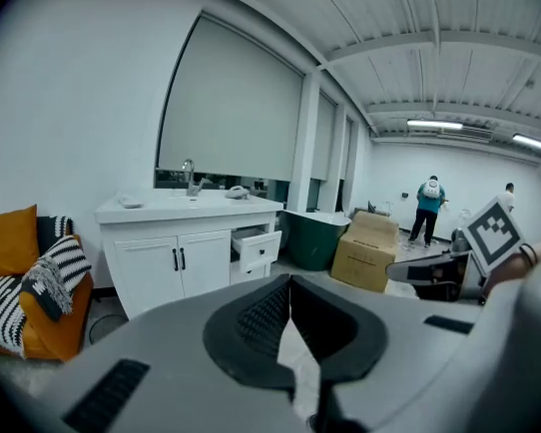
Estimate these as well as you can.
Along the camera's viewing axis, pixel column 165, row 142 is one hundred three centimetres out.
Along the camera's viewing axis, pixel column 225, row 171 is one hundred forty-five centimetres out.
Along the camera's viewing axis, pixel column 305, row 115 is one hundred seventy-nine centimetres out.
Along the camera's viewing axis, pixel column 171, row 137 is one hundred five centimetres out.
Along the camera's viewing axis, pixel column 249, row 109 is one hundred forty centimetres out.
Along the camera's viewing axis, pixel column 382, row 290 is one hundred seventeen centimetres out.
